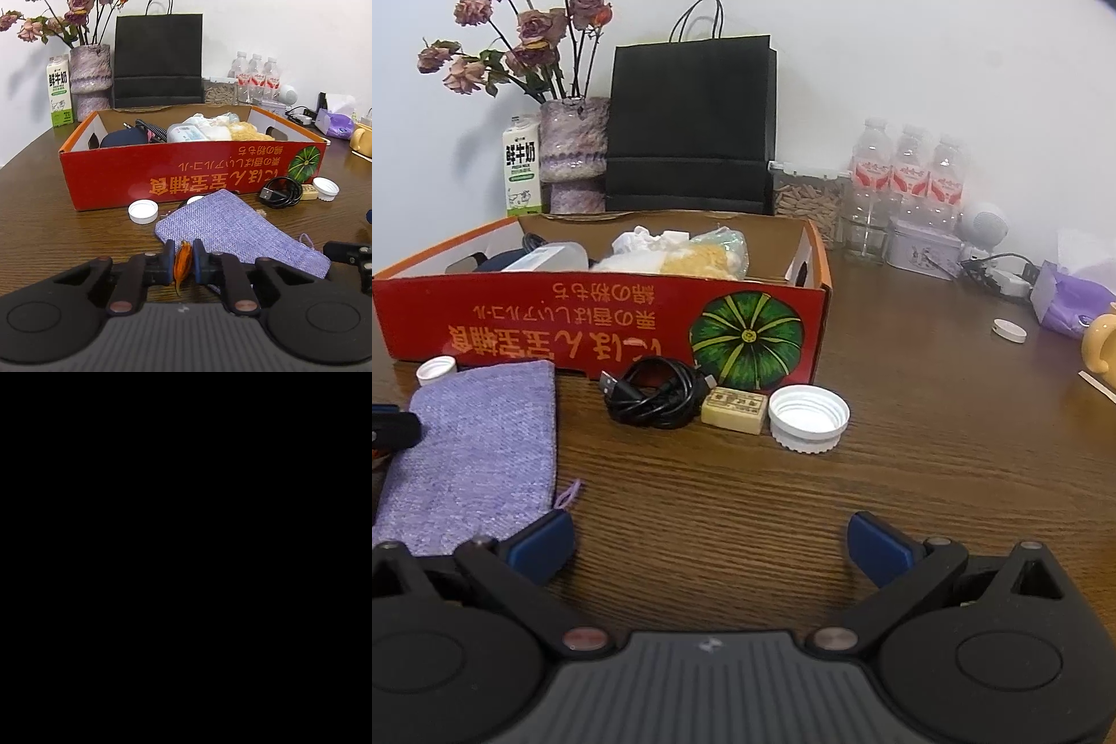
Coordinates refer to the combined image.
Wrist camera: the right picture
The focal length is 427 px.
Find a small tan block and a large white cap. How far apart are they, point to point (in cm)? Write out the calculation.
Small tan block: pixel (734, 409), depth ≈ 21.8 cm
Large white cap: pixel (807, 417), depth ≈ 20.7 cm
Difference across the image ≈ 3.7 cm
Depth difference = 21.8 − 20.7 = 1.1 cm
Distance = √(difference across the image² + depth difference²) = √(3.7² + 1.1²) = 3.9 cm
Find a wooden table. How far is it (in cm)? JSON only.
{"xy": [911, 457], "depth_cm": 21.0}
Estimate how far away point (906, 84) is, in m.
0.482
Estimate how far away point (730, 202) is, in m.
0.574
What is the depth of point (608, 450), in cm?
20.6
